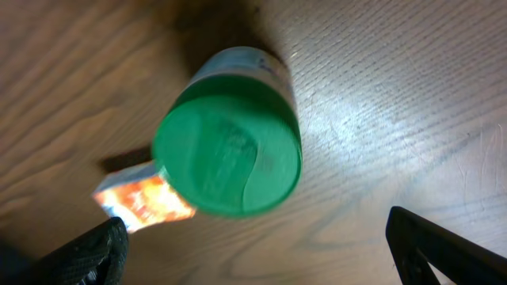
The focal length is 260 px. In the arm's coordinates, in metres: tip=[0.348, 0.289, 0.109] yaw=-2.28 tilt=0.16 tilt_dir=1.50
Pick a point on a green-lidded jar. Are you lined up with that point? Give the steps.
Green-lidded jar: pixel (227, 155)
Going straight down, the gripper lands at: (258, 188)
Error right in the picture ≈ -0.014 m
Error up in the picture ≈ 0.017 m
Picture right, in the arm's axes = (cos(yaw), sin(yaw)) = (cos(-2.28), sin(-2.28)) = (-0.651, -0.759)
Picture up, in the arm's axes = (-sin(yaw), cos(yaw)) = (0.759, -0.651)
Move = error right * picture right + error up * picture up = -0.014 * (-0.651, -0.759) + 0.017 * (0.759, -0.651) = (0.022, 0.000) m
Target = tip + move = (0.348, 0.289) + (0.022, 0.000) = (0.370, 0.289) m
Length of the move = sqrt(0.022^2 + 0.000^2) = 0.022 m
Lined up (within 0.02 m)? 0.022 >= 0.02, so no
